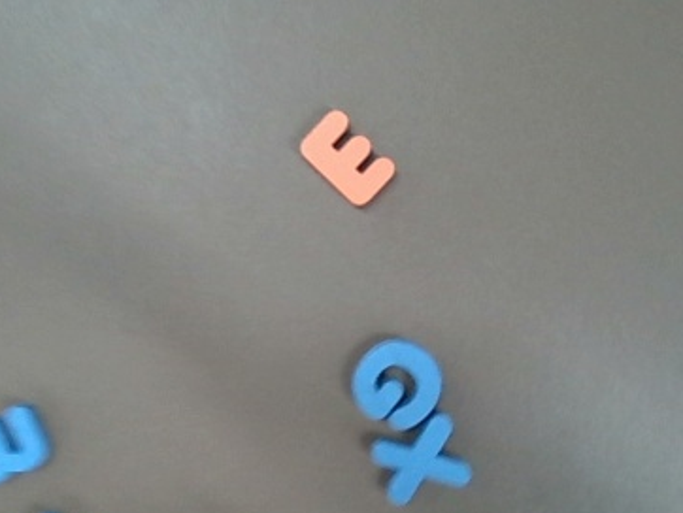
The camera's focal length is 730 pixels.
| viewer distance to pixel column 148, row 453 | 27.3 cm |
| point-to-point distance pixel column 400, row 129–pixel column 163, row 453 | 15.2 cm |
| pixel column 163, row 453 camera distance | 27.3 cm |
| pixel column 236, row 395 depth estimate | 27.4 cm |
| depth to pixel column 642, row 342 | 28.3 cm |
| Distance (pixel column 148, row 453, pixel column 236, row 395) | 4.2 cm |
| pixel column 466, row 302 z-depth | 27.9 cm |
